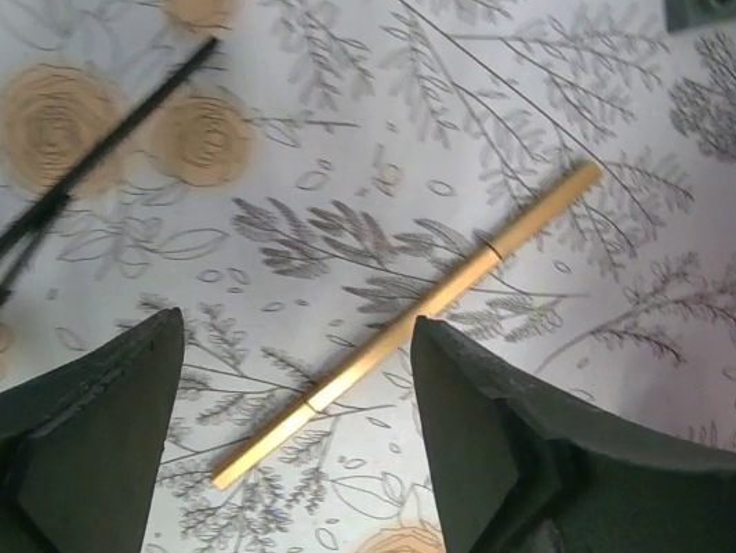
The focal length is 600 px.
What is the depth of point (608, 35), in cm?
17.7
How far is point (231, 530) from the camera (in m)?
0.20
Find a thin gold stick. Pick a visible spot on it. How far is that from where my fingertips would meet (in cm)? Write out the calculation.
Where the fingertips would meet: at (292, 333), depth: about 14.9 cm
Thin gold stick: at (576, 183), depth: about 18.2 cm
Forward = object depth - fingertip depth = 18.2 - 14.9 = 3.3 cm
Right of the fingertips: about 8.7 cm
Down from the fingertips: about -4.2 cm
Straight-line distance = sqrt(forward^2 + right^2 + down^2) = sqrt(3.3^2 + 8.7^2 + (-4.2)^2) = 10.2 cm
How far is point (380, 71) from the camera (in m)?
0.17
